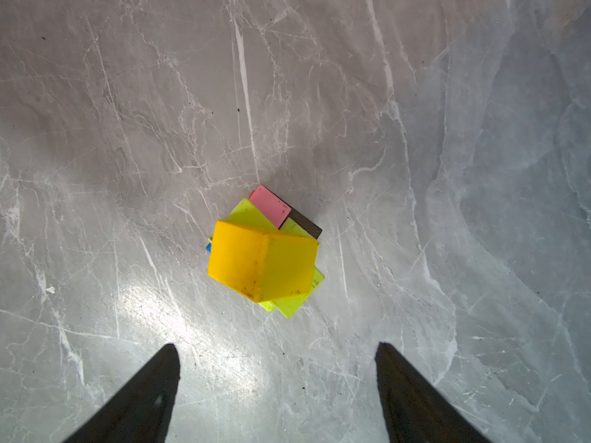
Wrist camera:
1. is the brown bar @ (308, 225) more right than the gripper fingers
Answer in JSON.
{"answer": true}
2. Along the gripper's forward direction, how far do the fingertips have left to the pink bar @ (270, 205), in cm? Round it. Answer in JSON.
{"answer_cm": 10}
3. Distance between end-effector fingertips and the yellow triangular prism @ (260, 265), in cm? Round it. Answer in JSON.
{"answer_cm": 3}
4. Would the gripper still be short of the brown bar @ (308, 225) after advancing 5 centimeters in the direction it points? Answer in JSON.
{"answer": true}
